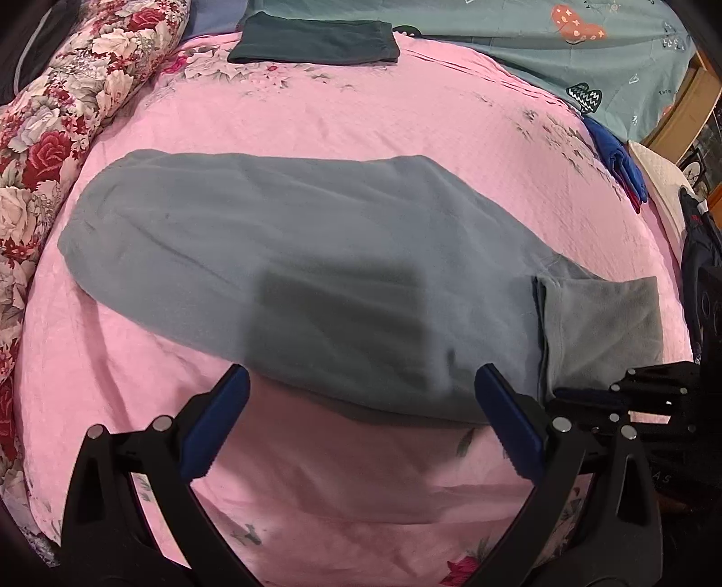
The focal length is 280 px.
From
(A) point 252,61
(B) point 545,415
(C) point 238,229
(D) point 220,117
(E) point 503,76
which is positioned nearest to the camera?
(B) point 545,415

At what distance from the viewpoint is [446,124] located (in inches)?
10.84

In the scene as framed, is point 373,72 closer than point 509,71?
Yes

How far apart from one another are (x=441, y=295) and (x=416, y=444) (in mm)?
90

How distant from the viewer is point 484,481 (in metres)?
0.12

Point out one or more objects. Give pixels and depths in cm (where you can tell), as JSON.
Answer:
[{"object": "pink bedspread", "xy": [361, 113], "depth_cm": 25.4}, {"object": "blue garment", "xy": [618, 163]}, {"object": "rolled floral quilt", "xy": [67, 104]}, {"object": "folded dark green garment", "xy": [315, 43]}, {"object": "teal sheet", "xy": [541, 45]}]

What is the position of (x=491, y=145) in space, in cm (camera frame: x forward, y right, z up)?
(27.6, 15.7, 17.2)

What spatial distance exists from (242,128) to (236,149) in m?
0.03

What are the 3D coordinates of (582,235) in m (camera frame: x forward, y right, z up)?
(0.243, 0.258, 0.061)

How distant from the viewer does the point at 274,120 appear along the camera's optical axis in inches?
8.97

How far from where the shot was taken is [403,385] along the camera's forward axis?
14.0 cm

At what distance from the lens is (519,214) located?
0.23 m

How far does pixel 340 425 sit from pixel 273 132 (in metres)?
0.24

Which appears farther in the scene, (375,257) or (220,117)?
(220,117)

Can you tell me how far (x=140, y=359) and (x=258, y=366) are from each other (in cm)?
7.8

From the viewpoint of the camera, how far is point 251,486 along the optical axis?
0.10 m

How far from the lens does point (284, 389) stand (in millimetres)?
132

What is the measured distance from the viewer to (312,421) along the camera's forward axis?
5.00 inches
